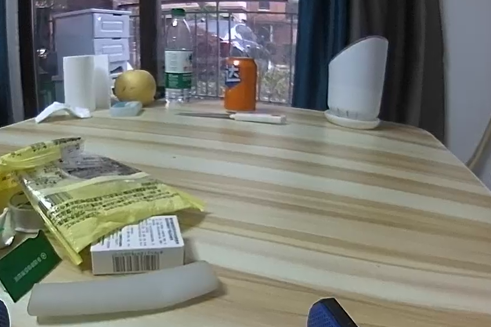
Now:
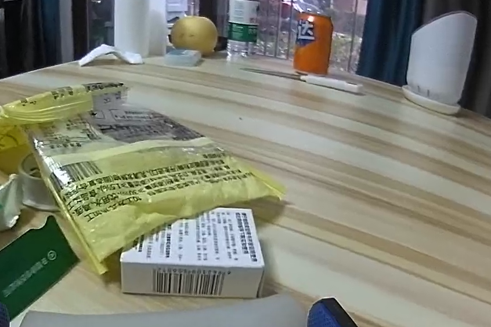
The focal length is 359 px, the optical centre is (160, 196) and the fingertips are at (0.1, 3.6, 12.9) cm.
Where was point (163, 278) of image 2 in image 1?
[119, 260]
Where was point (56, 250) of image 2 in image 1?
[45, 252]
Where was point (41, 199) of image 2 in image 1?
[27, 225]
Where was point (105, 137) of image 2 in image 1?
[71, 176]
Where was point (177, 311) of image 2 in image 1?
[130, 277]
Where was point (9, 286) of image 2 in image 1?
[17, 275]
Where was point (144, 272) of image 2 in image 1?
[107, 257]
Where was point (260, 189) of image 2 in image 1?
[184, 203]
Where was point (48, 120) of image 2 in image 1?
[31, 166]
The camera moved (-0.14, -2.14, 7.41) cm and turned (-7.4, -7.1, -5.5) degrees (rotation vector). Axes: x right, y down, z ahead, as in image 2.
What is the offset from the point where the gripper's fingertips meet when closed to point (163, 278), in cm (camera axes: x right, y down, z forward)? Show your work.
Same point in image 1: (119, 260)
Lens distortion: small
Without the rotation = (119, 260) rotated by (7.4, 7.1, 5.5) degrees = (160, 211)
Shift in y = 211 - 278 = -67 px
Pixels from centre = 211 - 196 = 15 px
Depth = (focal length * move down - pixels from centre * move ahead) / shift = (359 * (-2.14) - 15 * 7.41) / (-67) = (-768.26 - 111.15) / (-67) = -879.41 / (-67) = 13.1 cm
Right of the camera = (x - centre x) * depth / focal length = (163 - 160) * 13.1 / 359 = 0.1 cm
Down from the camera = (y - centre y) * depth / focal length = (278 - 196) * 13.1 / 359 = 3.0 cm
Offset = (right, down, depth) - fingertips = (0.1, 3.0, 13.1) - (0.1, 3.6, 12.9) = (0.0, -0.6, 0.2) cm
Would closing now pinch that exact spot? yes
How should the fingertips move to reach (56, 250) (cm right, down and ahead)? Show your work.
Same point in image 1: (45, 252)
Lens distortion: small
Without the rotation = (45, 252) rotated by (7.4, 7.1, 5.5) degrees = (91, 195)
Shift in y = 195 - 250 = -55 px
Pixels from centre = 195 - 196 = -1 px
Depth = (focal length * move down - pixels from centre * move ahead) / shift = (359 * (-2.14) - (-1) * 7.41) / (-55) = (-768.26 - (-7.41)) / (-55) = -760.85 / (-55) = 13.8 cm
Right of the camera ≈ -4.2 cm
Down from the camera ≈ 2.2 cm
Offset = (right, down, depth) - fingertips = (-4.2, 2.2, 13.8) - (0.1, 3.6, 12.9) = (-4.3, -1.4, 0.9) cm
Would closing now pinch that exact spot? maybe
